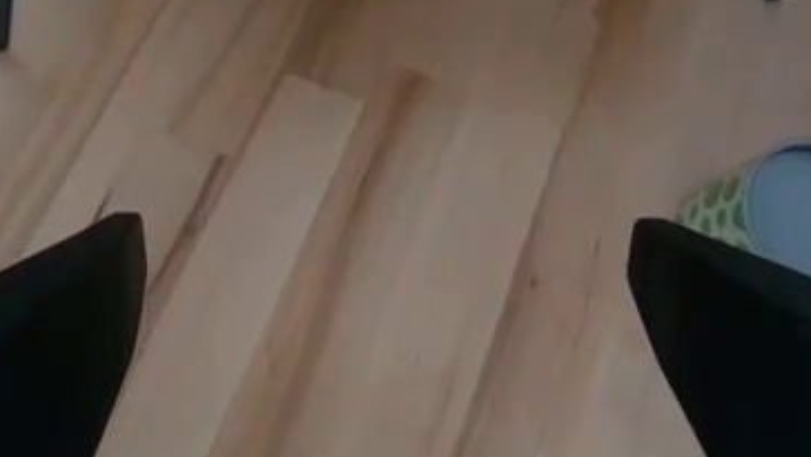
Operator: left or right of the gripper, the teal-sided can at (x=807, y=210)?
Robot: right
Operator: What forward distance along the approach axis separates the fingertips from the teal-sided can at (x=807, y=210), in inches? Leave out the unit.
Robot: 6
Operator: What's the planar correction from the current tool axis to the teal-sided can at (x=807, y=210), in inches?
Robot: 7 right and 3 down
